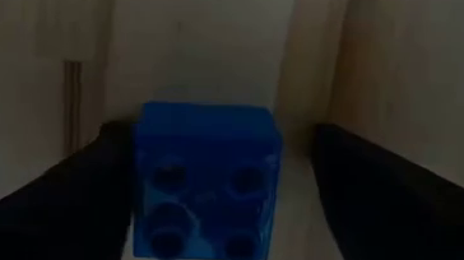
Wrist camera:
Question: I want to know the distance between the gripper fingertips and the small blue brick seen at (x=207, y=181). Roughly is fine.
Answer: Approximately 3 cm.

